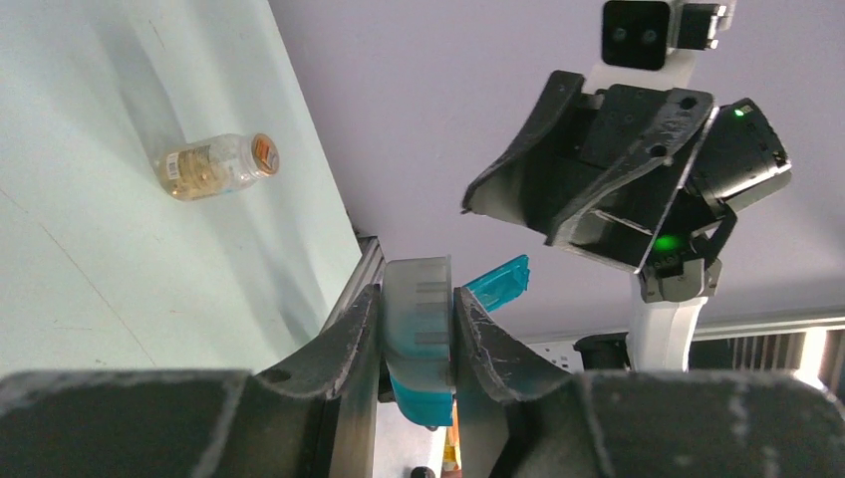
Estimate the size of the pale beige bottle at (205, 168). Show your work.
True size ≈ 10.4 cm
Edges: (160, 180), (277, 150)
Size in the image = √((277 − 160)² + (180 − 150)²) = 121 px
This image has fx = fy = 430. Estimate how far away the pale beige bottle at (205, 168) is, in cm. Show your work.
Distance from the camera = focal length × true size ÷ size in the image = 430 × 10.4 ÷ 121 = 37.0 cm
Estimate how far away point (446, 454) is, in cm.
106.6
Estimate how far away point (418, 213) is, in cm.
81.6
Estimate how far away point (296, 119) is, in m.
0.62
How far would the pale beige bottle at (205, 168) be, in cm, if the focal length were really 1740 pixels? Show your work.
Distance from the camera = focal length × true size ÷ size in the image = 1740 × 10.4 ÷ 121 = 149.6 cm
